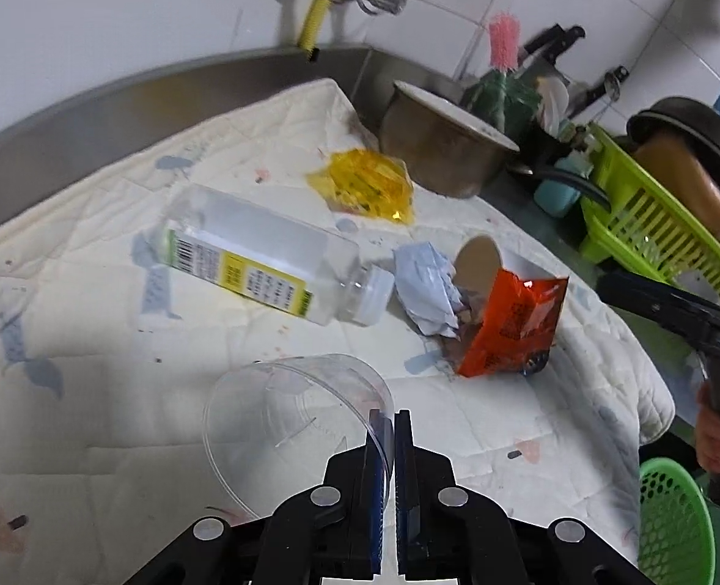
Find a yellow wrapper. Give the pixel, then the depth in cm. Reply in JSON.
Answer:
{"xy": [365, 184], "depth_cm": 34.3}

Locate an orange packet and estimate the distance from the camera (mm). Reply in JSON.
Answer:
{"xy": [509, 322], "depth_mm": 241}

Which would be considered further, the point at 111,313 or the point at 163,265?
the point at 163,265

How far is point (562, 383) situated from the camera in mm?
294

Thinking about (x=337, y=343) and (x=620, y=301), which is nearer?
(x=620, y=301)

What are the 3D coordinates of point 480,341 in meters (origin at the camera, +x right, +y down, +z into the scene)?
(0.082, 0.033, 0.248)

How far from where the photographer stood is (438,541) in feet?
0.215

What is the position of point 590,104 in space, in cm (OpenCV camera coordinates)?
(46.4, -40.6, 60.4)

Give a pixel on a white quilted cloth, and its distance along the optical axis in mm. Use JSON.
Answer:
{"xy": [80, 272], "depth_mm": 210}

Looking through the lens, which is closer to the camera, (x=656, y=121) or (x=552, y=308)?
(x=552, y=308)

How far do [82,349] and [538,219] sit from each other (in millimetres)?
606

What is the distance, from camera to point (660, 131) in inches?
16.11

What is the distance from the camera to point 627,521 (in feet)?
0.682

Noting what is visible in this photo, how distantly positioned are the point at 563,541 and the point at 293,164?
40.5 cm

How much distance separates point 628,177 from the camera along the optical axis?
0.419m

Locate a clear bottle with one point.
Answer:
(264, 264)

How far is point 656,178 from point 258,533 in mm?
639

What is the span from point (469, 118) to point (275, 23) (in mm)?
317

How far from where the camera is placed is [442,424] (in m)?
0.231

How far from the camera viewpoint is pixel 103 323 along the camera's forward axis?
0.199m

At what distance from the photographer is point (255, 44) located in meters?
0.320
